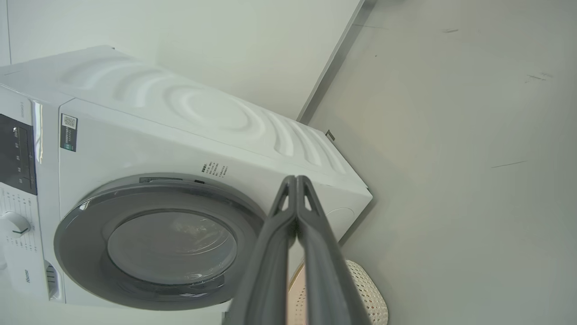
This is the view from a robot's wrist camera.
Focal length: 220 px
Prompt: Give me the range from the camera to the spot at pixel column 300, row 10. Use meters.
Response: 0.870 m.

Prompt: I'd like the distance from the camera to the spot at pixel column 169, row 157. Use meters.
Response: Its depth is about 0.429 m.

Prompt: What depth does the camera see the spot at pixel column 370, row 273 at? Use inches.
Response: It's 23.5 in away.

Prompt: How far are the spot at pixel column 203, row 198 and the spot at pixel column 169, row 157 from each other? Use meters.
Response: Somewhere around 0.103 m.

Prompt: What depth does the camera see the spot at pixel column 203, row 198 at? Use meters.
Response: About 0.439 m from the camera.

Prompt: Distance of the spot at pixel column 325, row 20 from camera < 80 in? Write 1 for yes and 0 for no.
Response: 1

